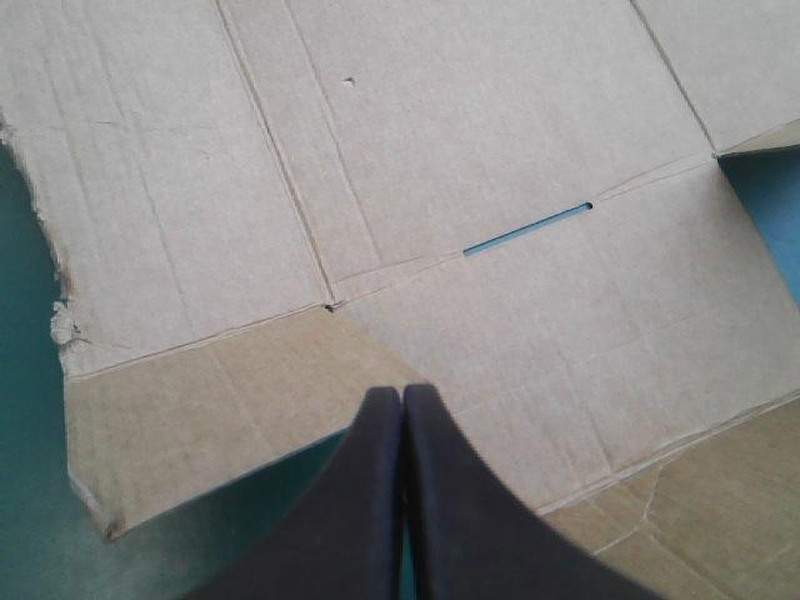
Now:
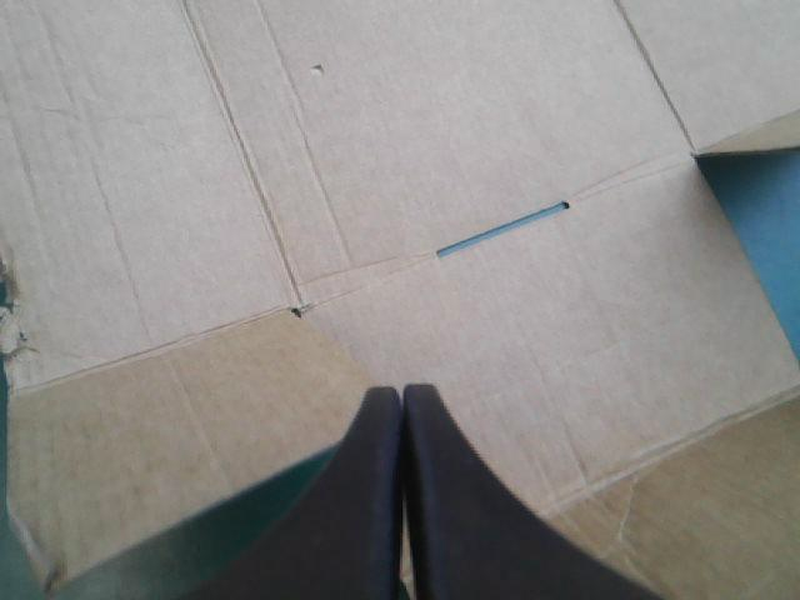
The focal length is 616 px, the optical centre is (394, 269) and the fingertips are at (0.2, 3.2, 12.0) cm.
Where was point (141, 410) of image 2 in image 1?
[188, 392]
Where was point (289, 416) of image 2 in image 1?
[325, 395]
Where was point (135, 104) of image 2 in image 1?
[179, 116]
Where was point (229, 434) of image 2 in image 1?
[270, 410]
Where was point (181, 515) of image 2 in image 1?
[229, 476]
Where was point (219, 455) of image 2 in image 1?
[261, 427]
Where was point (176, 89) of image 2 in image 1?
[217, 102]
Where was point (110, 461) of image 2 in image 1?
[161, 434]
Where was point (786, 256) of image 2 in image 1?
out of view
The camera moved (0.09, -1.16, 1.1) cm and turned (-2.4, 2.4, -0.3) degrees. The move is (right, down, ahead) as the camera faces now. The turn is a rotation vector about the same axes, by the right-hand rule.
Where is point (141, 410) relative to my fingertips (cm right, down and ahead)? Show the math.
In image 1: (188, 392)
Lens distortion: small
With the camera's turn undone = (188, 392) rotated by (2.4, -2.4, 0.3) degrees = (160, 366)
Shift in y = 366 − 410 = -44 px
Pixels from centre = 366 − 269 = 97 px
Depth = (focal length × move down − pixels from centre × move ahead) / shift = (616 × (-1.16) − 97 × 1.1) / (-44) = (-714.56 − 106.7) / (-44) = -821.26 / (-44) = 18.7 cm
Right of the camera = (x − centre x) × depth / focal length = (141 − 394) × 18.7 / 616 = -7.7 cm
Down from the camera = (y − centre y) × depth / focal length = (410 − 269) × 18.7 / 616 = 4.3 cm
From the fingertips = (right, down, depth) − fingertips = (-7.7, 4.3, 18.7) − (0.2, 3.2, 12.0) = (-7.9, 1.1, 6.7) cm
Between the fingers? no
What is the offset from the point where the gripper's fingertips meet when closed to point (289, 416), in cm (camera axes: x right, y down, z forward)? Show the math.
In image 1: (325, 395)
Lens distortion: small
With the camera's turn undone = (325, 395) rotated by (2.4, -2.4, 0.3) degrees = (299, 369)
Shift in y = 369 − 416 = -47 px
Pixels from centre = 369 − 269 = 100 px
Depth = (focal length × move down − pixels from centre × move ahead) / shift = (616 × (-1.16) − 100 × 1.1) / (-47) = (-714.56 − 110) / (-47) = -824.56 / (-47) = 17.5 cm
Right of the camera = (x − centre x) × depth / focal length = (289 − 394) × 17.5 / 616 = -3.0 cm
Down from the camera = (y − centre y) × depth / focal length = (416 − 269) × 17.5 / 616 = 4.2 cm
From the fingertips = (right, down, depth) − fingertips = (-3.0, 4.2, 17.5) − (0.2, 3.2, 12.0) = (-3.2, 1.0, 5.5) cm
Between the fingers? no
